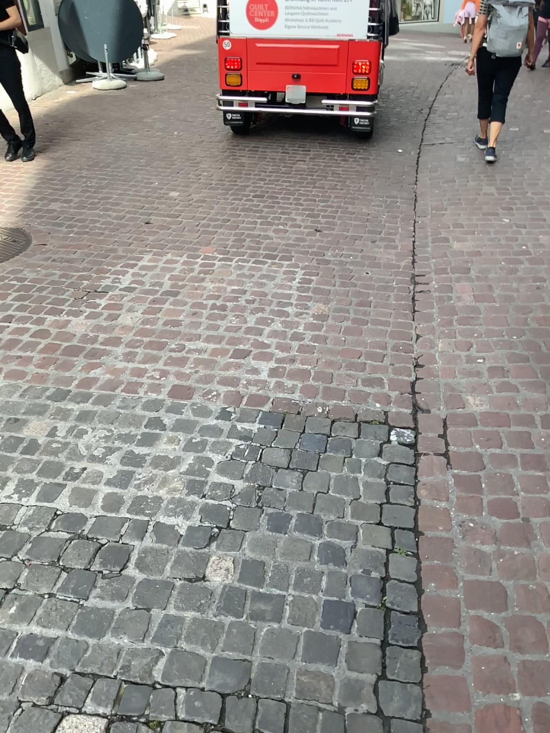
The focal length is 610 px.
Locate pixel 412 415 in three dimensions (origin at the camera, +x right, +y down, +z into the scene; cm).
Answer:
(54, 22, 238)

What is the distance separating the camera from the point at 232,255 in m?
3.79

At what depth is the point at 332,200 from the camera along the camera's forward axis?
4699 millimetres

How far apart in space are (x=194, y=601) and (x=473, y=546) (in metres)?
0.83

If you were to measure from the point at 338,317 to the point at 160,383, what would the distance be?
3.29ft

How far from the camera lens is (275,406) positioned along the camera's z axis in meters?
2.44

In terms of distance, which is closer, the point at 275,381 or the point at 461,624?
the point at 461,624

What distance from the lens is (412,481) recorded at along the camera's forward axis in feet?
6.81

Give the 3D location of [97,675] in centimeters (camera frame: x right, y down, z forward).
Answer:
(-43, 77, 148)

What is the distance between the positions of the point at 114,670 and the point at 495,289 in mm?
2673

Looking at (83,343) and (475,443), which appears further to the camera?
(83,343)

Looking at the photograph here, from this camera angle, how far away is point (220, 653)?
60.4 inches

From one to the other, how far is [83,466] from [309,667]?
1053mm

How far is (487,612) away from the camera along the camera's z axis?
5.32ft

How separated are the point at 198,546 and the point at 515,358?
5.44 feet

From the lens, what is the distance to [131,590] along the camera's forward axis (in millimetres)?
1692

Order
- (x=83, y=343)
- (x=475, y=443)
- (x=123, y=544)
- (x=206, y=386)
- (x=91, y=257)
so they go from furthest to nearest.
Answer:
(x=91, y=257)
(x=83, y=343)
(x=206, y=386)
(x=475, y=443)
(x=123, y=544)

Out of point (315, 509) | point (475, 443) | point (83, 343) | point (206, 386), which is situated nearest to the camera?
point (315, 509)

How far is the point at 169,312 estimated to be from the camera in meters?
3.14

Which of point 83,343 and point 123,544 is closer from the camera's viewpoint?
point 123,544

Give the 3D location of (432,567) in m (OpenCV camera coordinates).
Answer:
(0.46, 0.61, 1.77)

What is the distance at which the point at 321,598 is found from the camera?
1.68m

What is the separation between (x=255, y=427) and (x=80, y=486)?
0.67 metres
